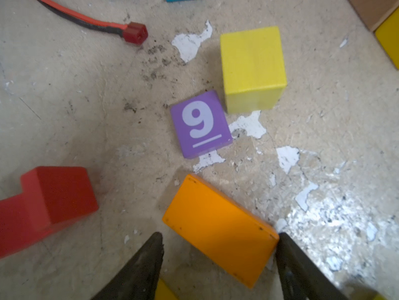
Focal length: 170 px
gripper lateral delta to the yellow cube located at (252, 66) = 0.7 in to the right
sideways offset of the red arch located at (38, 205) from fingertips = 3.5 in to the left
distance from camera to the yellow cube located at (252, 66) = 3.2 in
